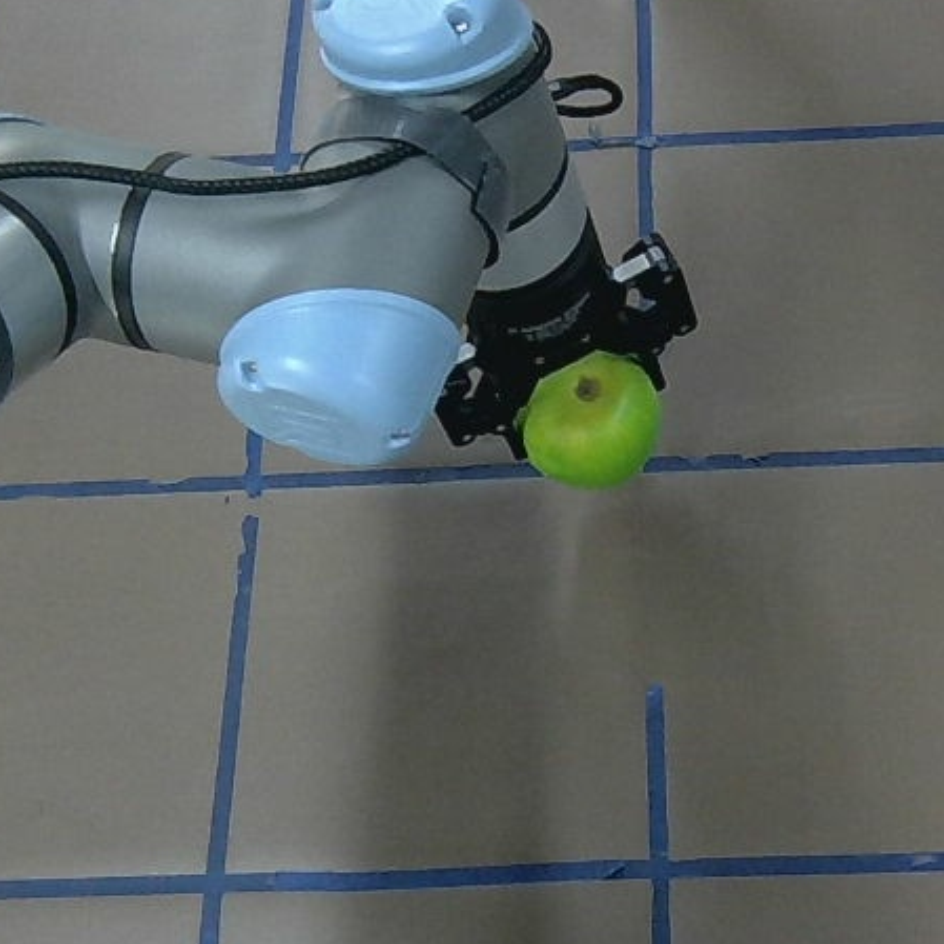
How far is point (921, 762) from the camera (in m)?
0.801
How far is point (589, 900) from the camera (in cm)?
78.0
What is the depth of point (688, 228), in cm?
95.3
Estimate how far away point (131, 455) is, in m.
0.908
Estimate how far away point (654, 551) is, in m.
0.863
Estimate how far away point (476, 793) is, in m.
0.805
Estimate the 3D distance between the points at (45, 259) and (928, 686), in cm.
52.5
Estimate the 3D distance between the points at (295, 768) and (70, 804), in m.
0.127
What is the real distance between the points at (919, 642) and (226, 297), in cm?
46.9
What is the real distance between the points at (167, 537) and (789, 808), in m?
0.401
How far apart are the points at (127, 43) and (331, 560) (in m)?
0.438
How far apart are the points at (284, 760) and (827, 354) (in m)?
0.404
